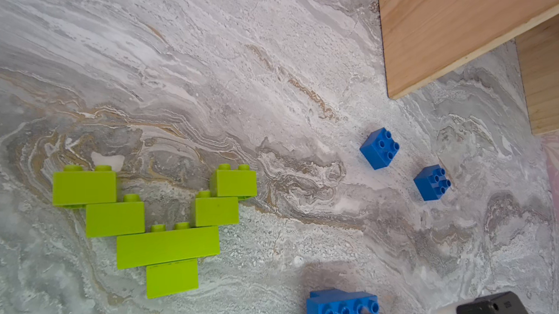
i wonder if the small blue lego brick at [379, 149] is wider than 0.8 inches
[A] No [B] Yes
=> [B]
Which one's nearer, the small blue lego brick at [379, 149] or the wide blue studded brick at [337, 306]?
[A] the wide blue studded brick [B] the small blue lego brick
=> [A]
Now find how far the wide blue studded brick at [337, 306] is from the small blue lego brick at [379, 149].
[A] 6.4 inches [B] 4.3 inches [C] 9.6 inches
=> [A]
